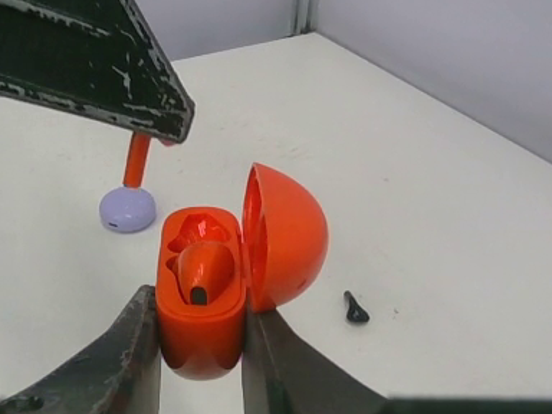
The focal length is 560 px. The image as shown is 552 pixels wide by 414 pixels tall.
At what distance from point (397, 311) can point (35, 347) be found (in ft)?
0.872

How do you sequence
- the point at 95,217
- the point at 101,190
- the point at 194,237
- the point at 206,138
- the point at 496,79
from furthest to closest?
the point at 496,79 > the point at 206,138 > the point at 101,190 > the point at 95,217 > the point at 194,237

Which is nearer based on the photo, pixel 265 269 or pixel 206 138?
pixel 265 269

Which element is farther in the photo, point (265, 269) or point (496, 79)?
point (496, 79)

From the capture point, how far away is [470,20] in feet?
2.260

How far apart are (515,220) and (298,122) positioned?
248 mm

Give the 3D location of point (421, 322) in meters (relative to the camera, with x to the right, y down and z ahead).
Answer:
(0.107, 0.086, 0.425)

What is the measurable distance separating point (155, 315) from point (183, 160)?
461mm

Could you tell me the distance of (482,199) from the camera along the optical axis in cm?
56.1

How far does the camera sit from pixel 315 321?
1.360 feet

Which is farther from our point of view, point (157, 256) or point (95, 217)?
point (95, 217)

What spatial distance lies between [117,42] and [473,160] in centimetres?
52.4

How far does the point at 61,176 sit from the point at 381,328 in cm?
33.0

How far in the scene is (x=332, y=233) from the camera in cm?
49.8

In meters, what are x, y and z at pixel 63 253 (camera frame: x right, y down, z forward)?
(-0.175, 0.039, 0.445)

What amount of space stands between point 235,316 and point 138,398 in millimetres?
36

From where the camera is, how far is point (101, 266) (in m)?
0.437

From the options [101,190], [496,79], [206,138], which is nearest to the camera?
[101,190]

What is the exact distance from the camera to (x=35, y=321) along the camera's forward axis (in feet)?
1.266

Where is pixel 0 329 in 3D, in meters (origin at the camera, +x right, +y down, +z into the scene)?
(-0.197, 0.088, 0.376)

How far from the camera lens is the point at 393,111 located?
69.0 centimetres

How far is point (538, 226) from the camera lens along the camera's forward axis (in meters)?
0.533

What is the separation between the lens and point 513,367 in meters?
0.401
